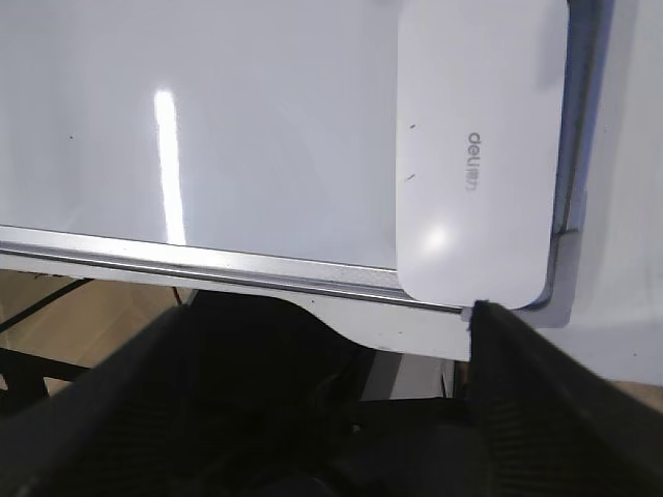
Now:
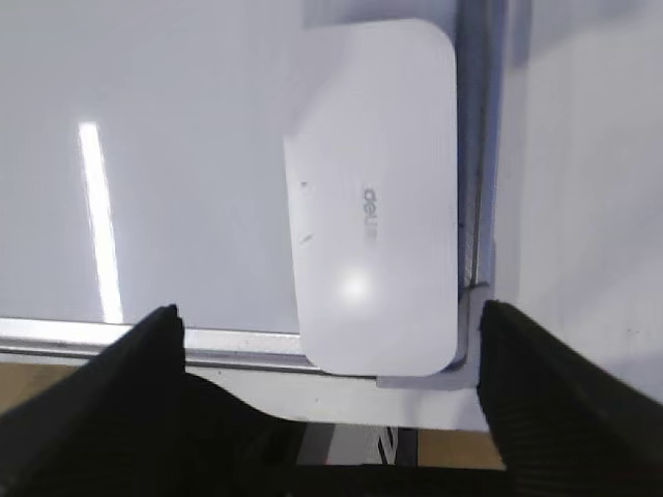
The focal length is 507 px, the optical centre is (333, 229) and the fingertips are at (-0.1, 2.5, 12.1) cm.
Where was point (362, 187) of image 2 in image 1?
[468, 131]
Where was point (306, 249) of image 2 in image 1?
[408, 186]
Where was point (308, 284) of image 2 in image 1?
[408, 219]
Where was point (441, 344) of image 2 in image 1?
[529, 283]
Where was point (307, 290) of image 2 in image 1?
[406, 224]
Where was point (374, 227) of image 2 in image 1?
[476, 168]
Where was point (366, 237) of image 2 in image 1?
[466, 179]
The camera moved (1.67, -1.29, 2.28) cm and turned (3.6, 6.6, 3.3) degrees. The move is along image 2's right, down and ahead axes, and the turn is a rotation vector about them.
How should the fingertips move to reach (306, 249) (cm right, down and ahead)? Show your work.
Same point in image 1: (408, 186)
Lens distortion: small
Without the rotation = (408, 186) rotated by (-3.6, -6.6, -3.3) degrees = (347, 216)
Shift in x = 347 - 306 = 41 px
Pixels from centre = 347 - 333 = 14 px
Depth = (focal length · move right - pixels from centre · move ahead) / shift = (507 · 1.67 - 14 · 2.28) / 41 = (846.69 - 31.92) / 41 = 814.77 / 41 = 19.9 cm
Right of the camera = (x - centre x) · depth / focal length = (306 - 333) · 19.9 / 507 = -1.1 cm
Down from the camera = (y - centre y) · depth / focal length = (249 - 229) · 19.9 / 507 = 0.8 cm
From the fingertips = (right, down, depth) - fingertips = (-1.1, 0.8, 19.9) - (-0.1, 2.5, 12.1) = (-1.0, -1.7, 7.8) cm
Would the fingertips close on that exact spot? no
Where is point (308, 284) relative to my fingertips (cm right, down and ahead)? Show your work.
Same point in image 1: (408, 219)
Lens distortion: small
Without the rotation = (408, 219) rotated by (-3.6, -6.6, -3.3) degrees = (349, 248)
Shift in x = 349 - 308 = 41 px
Pixels from centre = 349 - 333 = 16 px
Depth = (focal length · move right - pixels from centre · move ahead) / shift = (507 · 1.67 - 16 · 2.28) / 41 = (846.69 - 36.48) / 41 = 810.21 / 41 = 19.8 cm
Right of the camera = (x - centre x) · depth / focal length = (308 - 333) · 19.8 / 507 = -1.0 cm
Down from the camera = (y - centre y) · depth / focal length = (284 - 229) · 19.8 / 507 = 2.1 cm
From the fingertips = (right, down, depth) - fingertips = (-1.0, 2.1, 19.8) - (-0.1, 2.5, 12.1) = (-0.9, -0.4, 7.7) cm
Would the fingertips close on that exact spot? no
